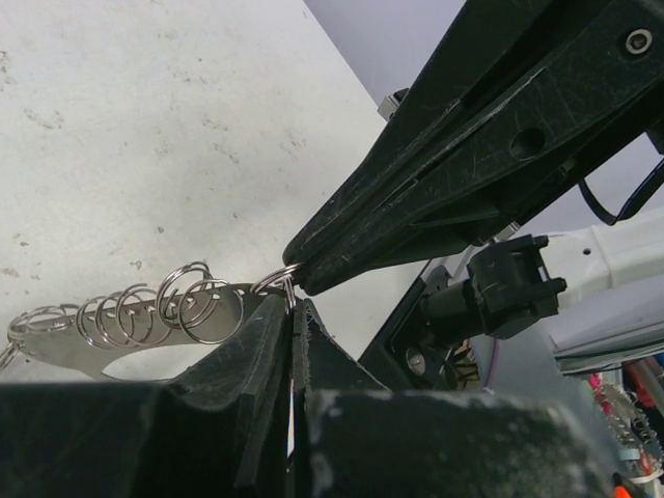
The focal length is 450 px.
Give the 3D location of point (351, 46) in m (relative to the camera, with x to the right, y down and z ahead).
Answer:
(0.031, -0.336, 0.749)

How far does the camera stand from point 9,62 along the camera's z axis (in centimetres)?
30.8

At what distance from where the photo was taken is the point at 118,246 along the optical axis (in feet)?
1.007

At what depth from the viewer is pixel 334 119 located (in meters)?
0.602

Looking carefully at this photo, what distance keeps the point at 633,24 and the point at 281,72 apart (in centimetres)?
49.7

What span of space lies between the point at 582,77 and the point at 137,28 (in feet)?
1.375

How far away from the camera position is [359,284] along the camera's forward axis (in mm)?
483

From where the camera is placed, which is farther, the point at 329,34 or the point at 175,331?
the point at 329,34

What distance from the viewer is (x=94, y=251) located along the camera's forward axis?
0.959ft

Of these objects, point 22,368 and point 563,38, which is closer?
point 563,38

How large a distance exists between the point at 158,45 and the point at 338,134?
24.8 centimetres

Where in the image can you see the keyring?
[77, 358]

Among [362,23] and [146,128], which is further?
[362,23]

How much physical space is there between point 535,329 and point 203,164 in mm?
619

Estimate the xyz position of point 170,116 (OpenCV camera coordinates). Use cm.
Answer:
(-14.5, -11.9, 39.6)

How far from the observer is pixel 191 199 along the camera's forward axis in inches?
14.59

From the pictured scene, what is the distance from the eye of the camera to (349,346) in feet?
1.408

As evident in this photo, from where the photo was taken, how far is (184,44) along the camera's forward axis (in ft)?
1.487
